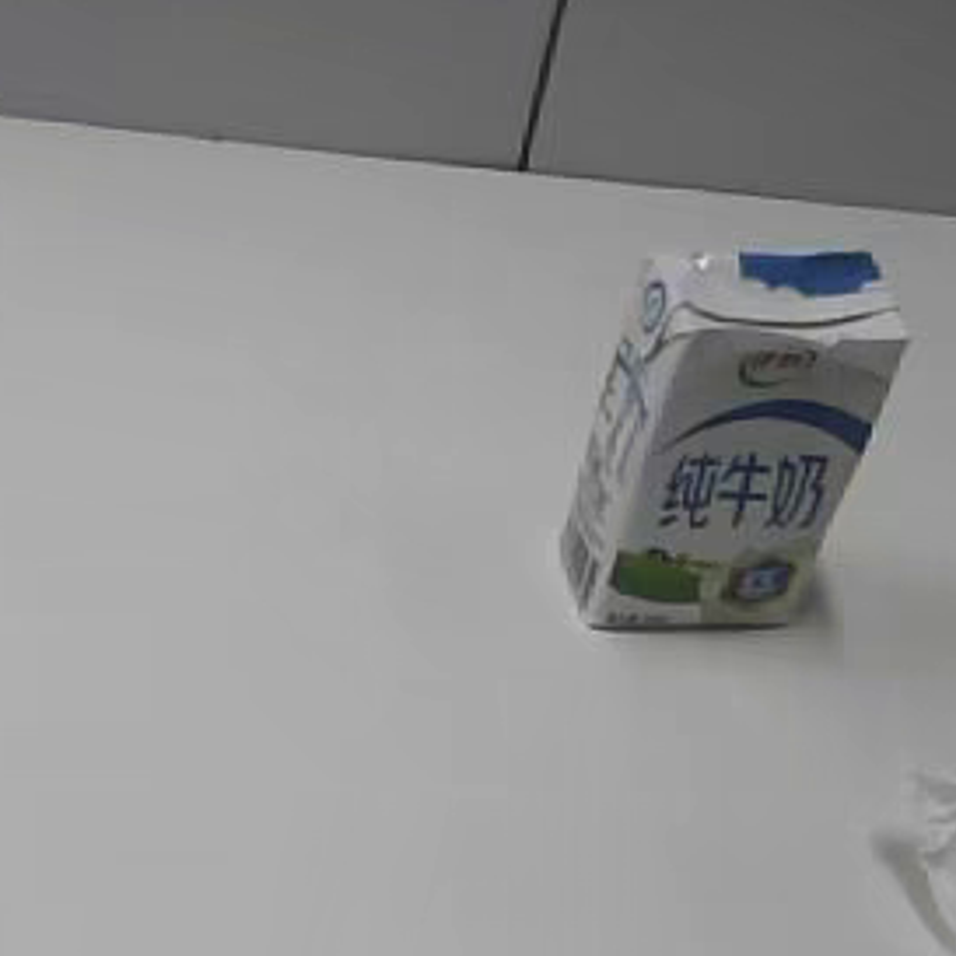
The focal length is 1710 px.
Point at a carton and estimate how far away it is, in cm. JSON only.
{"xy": [754, 365], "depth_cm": 45.5}
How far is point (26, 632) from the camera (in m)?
0.501
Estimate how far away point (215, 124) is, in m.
0.708
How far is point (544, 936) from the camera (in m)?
0.440
